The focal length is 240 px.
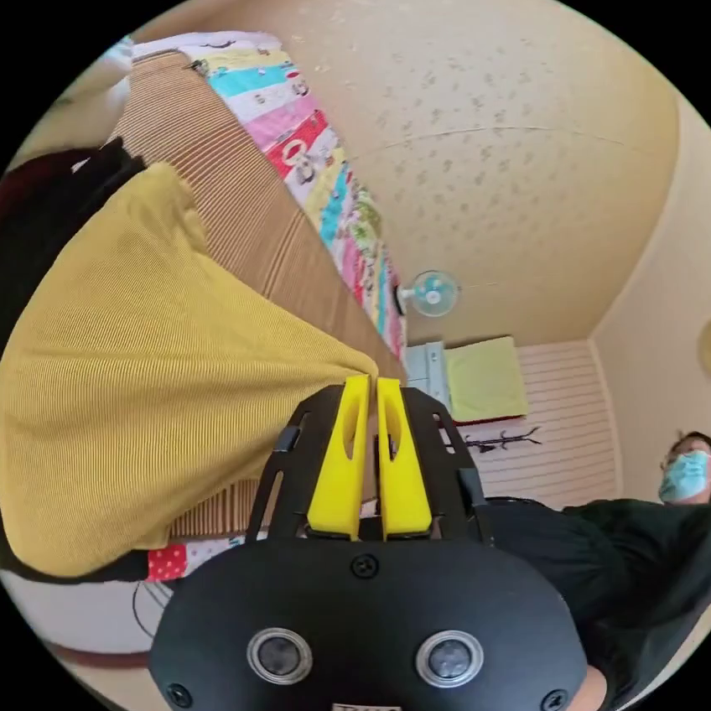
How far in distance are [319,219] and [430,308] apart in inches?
44.98

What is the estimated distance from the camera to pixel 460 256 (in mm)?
1632

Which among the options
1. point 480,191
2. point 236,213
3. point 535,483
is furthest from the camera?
point 535,483

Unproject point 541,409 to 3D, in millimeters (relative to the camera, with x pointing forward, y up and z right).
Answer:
(2256, -603, 2255)

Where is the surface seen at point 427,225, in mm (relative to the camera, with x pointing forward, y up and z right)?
(1444, 902, 468)

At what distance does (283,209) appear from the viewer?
61.1 cm

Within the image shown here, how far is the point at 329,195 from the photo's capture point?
0.900 metres

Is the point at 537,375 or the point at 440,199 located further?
the point at 537,375

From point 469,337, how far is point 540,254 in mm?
1329

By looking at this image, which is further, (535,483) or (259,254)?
(535,483)

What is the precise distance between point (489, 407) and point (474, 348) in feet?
2.383

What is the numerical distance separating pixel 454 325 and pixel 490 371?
0.667 metres

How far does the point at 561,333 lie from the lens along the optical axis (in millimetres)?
2267

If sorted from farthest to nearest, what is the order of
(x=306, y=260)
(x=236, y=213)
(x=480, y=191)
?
(x=480, y=191)
(x=306, y=260)
(x=236, y=213)

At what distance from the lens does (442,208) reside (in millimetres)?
1313

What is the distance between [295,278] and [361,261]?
0.640 meters

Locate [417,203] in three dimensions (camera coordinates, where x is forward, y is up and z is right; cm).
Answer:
(131.3, 98.0, 36.8)

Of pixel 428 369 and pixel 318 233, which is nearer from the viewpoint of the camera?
pixel 318 233

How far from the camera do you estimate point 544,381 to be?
237.0cm

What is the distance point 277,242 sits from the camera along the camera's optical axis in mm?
584

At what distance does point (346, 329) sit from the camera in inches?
36.82

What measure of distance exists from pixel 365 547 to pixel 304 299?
690 mm

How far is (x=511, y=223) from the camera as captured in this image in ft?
4.226
